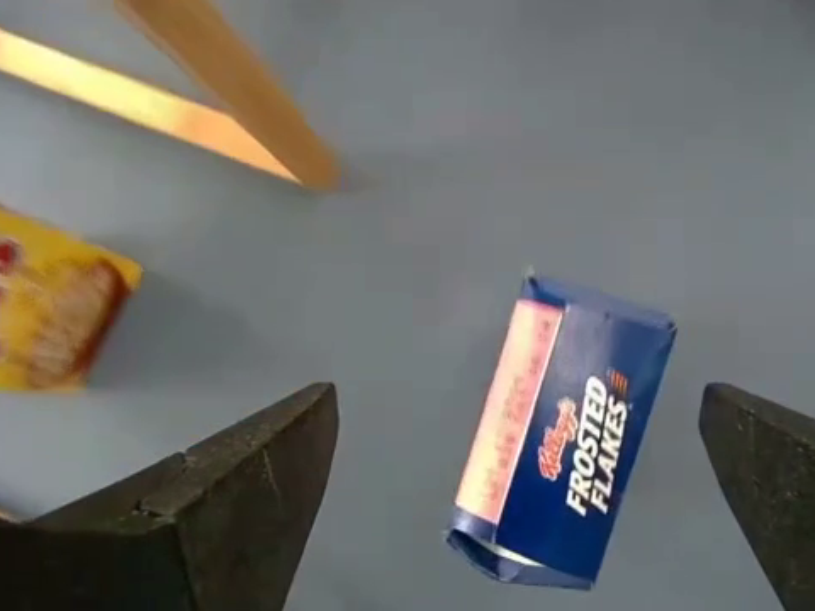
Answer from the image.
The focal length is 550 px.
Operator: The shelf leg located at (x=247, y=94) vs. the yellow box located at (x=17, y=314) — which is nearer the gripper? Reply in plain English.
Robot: I'd say the shelf leg.
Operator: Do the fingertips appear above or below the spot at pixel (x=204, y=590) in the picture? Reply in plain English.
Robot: The fingertips appear above the spot at pixel (x=204, y=590) in the picture.
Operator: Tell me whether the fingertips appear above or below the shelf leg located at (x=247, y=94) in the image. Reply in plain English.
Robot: In the image, the fingertips are below the shelf leg located at (x=247, y=94).
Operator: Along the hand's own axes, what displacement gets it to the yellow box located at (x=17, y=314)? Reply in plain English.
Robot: Go 202 mm to the left, 24 mm down and 117 mm forward.
